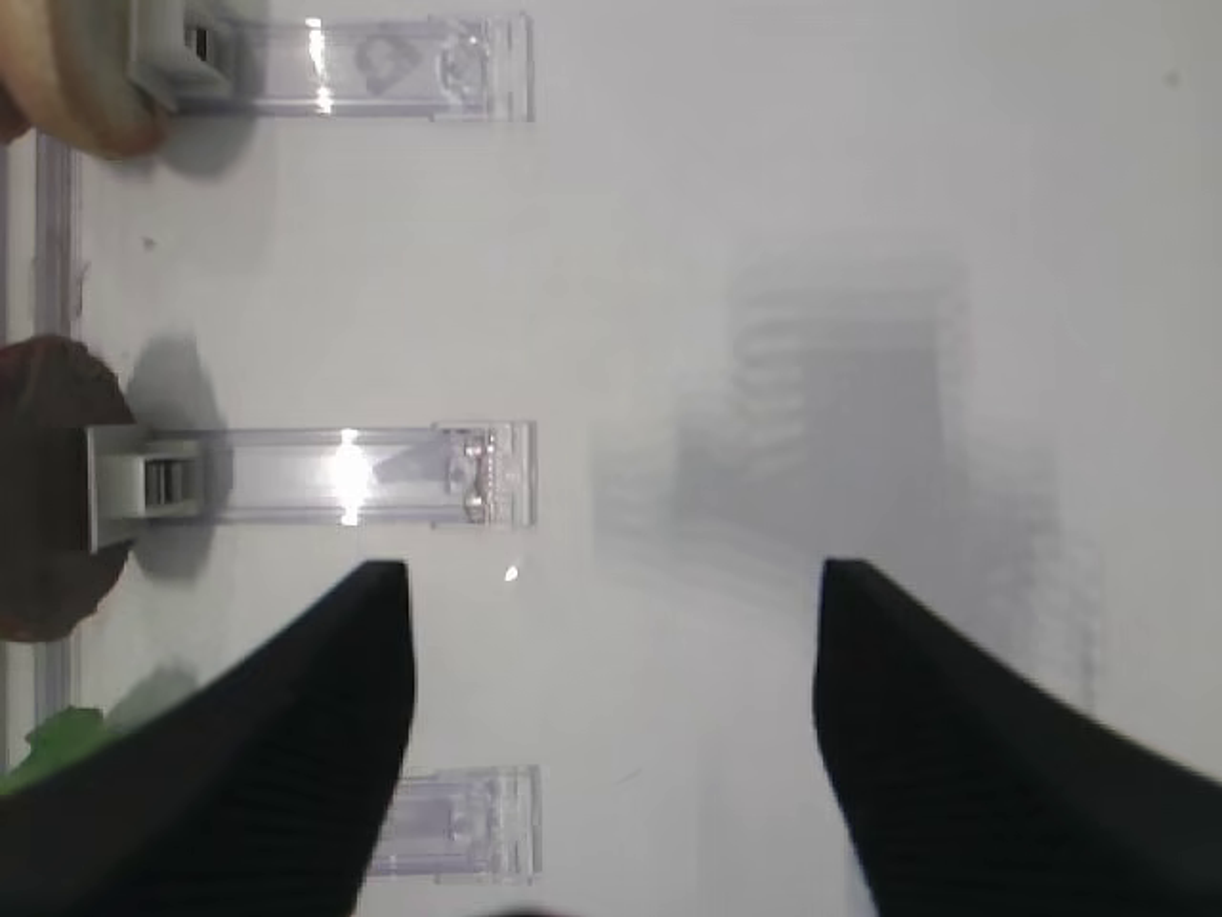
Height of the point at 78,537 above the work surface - 49 millimetres
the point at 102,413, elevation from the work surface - 38 millimetres
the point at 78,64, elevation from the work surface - 74 millimetres
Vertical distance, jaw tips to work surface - 222 millimetres
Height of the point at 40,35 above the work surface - 88 millimetres
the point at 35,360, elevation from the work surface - 67 millimetres
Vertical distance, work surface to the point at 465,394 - 0 millimetres
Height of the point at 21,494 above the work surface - 77 millimetres
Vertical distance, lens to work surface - 344 millimetres
